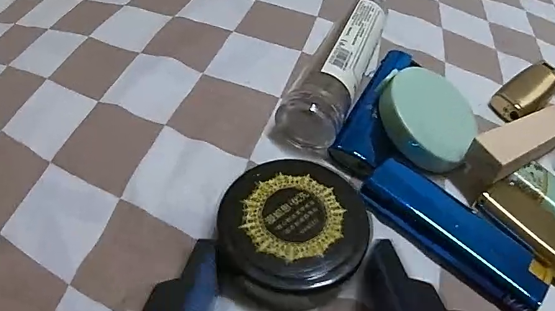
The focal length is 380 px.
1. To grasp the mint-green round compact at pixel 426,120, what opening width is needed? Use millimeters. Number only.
47
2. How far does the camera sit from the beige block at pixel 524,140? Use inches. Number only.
5.6
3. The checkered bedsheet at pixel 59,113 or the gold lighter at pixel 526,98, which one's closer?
checkered bedsheet
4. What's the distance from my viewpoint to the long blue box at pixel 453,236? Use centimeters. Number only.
12.3
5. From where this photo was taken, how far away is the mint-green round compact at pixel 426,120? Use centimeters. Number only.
14.9
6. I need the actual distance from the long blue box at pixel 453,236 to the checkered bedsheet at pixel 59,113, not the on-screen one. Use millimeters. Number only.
173
